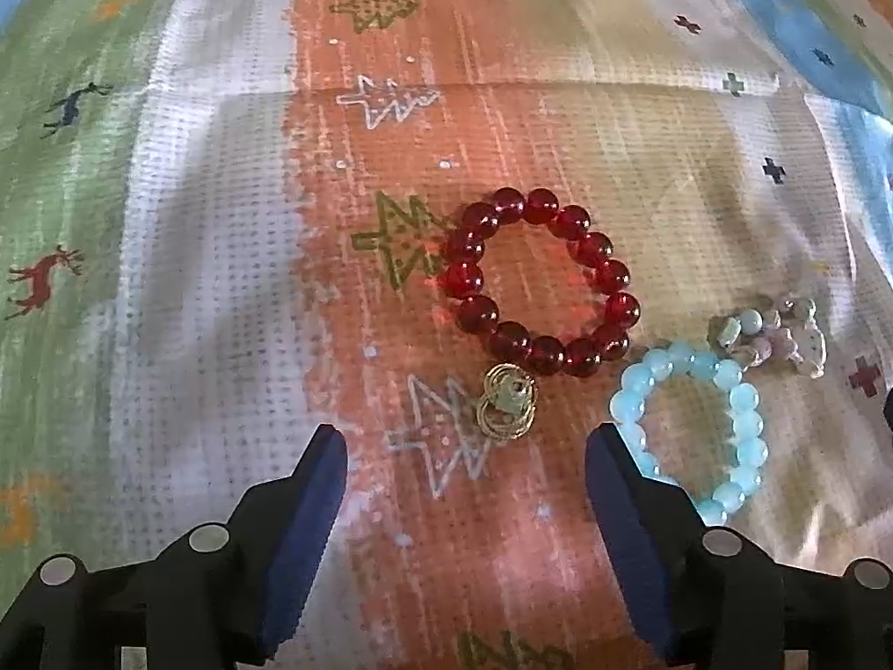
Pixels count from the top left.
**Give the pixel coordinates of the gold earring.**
(x=507, y=412)

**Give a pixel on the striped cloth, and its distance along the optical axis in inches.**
(x=60, y=164), 7 inches

